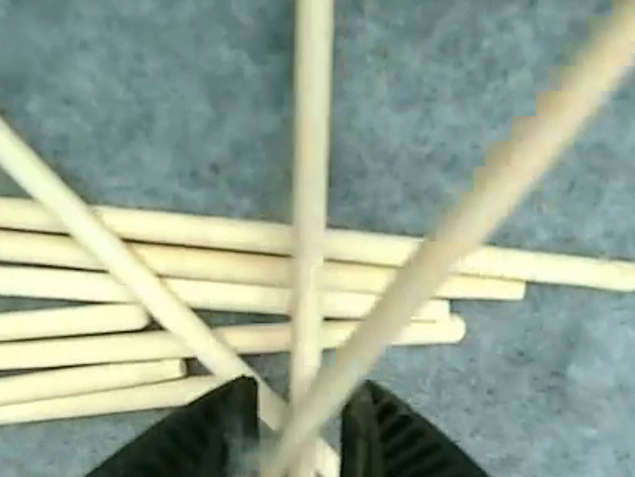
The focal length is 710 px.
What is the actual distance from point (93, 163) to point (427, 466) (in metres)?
0.077

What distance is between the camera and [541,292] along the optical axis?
5.31 inches

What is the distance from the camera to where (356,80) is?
0.391 ft

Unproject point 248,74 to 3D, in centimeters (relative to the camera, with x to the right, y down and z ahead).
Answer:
(-1.2, -2.7, 11.9)

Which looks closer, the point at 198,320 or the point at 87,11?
the point at 87,11

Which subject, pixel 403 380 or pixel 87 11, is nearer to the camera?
pixel 87 11

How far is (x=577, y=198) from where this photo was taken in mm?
127

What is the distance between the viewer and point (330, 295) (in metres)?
0.133

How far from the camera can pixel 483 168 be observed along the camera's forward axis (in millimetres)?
122

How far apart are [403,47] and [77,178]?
0.203 feet

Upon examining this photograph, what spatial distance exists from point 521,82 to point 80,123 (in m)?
0.075

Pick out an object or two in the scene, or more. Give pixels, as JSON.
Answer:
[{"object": "single stick", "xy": [474, 204]}]

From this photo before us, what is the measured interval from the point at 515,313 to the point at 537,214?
2.1 centimetres

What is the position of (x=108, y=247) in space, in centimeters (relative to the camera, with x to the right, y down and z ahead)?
(-3.8, 0.2, 12.8)

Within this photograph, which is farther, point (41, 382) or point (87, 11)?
point (41, 382)

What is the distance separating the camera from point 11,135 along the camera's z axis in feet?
0.404

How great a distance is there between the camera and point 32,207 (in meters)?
0.129

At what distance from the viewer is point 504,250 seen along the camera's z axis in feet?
0.425
